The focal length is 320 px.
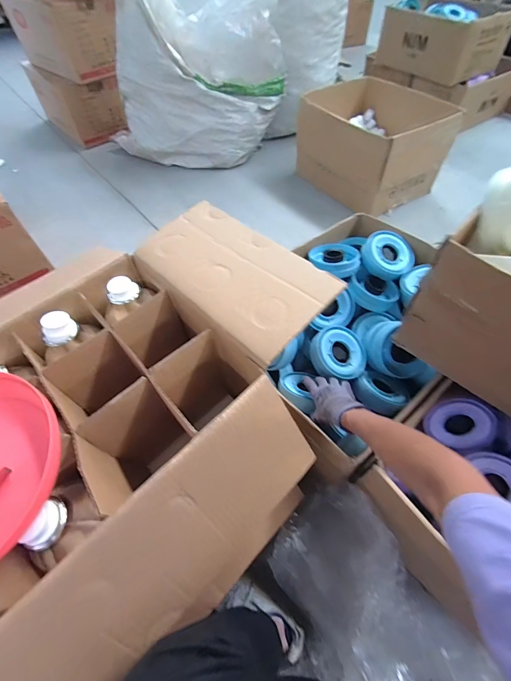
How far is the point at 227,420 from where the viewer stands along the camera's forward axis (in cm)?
40.3

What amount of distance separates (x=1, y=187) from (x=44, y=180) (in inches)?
8.22

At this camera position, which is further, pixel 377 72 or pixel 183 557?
pixel 377 72

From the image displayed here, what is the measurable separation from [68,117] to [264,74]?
45.30 inches

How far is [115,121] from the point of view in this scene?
1.91 meters

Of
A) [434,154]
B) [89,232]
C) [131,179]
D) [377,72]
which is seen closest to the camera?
[434,154]

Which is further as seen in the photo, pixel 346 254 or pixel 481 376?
pixel 346 254

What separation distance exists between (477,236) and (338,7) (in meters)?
1.64

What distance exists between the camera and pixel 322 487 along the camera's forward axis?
0.69 metres

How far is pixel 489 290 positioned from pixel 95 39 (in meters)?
2.15

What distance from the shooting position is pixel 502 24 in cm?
150.1

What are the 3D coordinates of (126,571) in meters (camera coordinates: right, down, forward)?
(-0.149, 0.266, 0.364)

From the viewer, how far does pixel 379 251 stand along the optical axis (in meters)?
0.84

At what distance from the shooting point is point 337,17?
58.30 inches

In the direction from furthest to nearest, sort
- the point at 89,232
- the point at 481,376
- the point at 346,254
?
the point at 89,232 → the point at 346,254 → the point at 481,376

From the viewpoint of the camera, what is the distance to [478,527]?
0.850ft

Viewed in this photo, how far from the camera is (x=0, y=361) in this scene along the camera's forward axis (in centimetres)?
52.2

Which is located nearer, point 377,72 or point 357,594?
point 357,594

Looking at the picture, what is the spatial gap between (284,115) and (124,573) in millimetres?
2023

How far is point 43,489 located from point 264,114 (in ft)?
6.13

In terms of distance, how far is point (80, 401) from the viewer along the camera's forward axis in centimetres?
54.1

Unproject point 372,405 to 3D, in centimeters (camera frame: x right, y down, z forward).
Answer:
(26.7, 14.9, 72.1)

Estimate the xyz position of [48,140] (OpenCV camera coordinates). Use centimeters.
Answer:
(-129.4, -125.0, 197.3)
